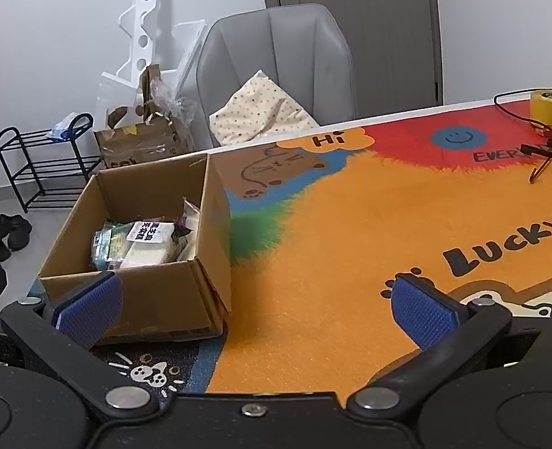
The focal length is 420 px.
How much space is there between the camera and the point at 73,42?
192.5cm

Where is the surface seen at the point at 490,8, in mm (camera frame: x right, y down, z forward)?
(852, -808, 1350)

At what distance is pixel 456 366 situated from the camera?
0.228 feet

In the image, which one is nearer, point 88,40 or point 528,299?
point 528,299

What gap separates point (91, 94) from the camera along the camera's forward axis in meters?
2.094

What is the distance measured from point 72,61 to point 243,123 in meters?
1.381

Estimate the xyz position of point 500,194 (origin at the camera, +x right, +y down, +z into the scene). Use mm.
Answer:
(291, -32, 497)

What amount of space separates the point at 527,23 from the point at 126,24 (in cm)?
174.0

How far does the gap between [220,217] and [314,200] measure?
15.4cm

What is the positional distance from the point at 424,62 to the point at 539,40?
39.91 inches

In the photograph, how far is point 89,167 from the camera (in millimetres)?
2103

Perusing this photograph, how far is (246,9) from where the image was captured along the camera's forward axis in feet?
6.212

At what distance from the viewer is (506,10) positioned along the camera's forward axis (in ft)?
4.053

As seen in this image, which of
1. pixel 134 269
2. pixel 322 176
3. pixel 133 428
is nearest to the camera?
pixel 133 428

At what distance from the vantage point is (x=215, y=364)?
370 mm

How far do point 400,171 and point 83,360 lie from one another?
56.8 cm

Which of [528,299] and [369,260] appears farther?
[369,260]

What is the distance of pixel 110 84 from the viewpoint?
1.792 m

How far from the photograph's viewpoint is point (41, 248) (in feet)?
6.372

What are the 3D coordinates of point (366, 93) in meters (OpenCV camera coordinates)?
(0.490, -0.688, 2.160)

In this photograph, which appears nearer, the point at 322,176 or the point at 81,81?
the point at 322,176

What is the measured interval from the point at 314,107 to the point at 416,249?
2.893 ft

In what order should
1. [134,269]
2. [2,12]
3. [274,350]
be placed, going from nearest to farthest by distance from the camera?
[134,269] < [274,350] < [2,12]
